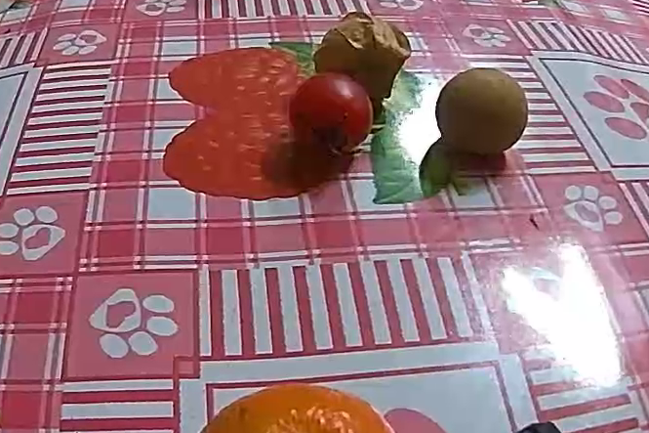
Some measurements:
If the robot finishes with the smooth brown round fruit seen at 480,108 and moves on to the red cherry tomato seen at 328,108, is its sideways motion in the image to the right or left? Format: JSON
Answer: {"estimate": "left"}
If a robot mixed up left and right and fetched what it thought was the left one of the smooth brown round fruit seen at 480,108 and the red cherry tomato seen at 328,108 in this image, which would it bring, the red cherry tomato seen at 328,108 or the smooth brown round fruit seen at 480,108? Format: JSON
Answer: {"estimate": "the smooth brown round fruit"}
